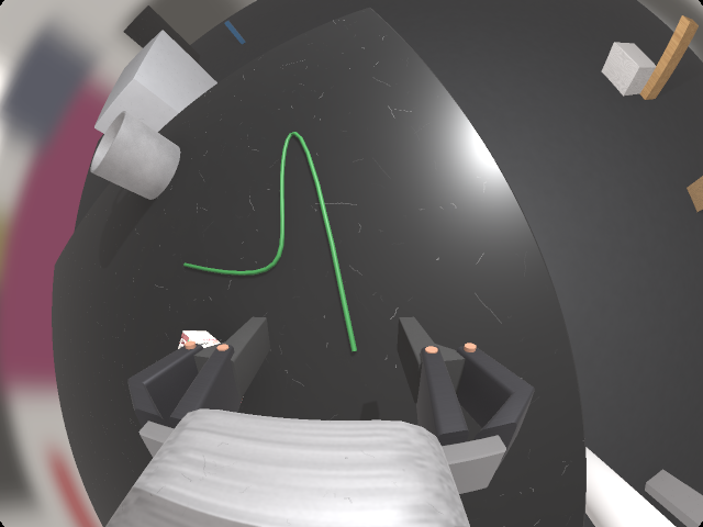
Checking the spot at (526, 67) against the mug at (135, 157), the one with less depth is the mug at (135, 157).
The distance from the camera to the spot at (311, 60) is 271 millimeters.
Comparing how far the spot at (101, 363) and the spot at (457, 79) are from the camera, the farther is the spot at (457, 79).
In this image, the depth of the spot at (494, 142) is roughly 1080 millimeters.
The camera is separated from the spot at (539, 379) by 142 millimeters.
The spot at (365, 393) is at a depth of 178 millimeters.
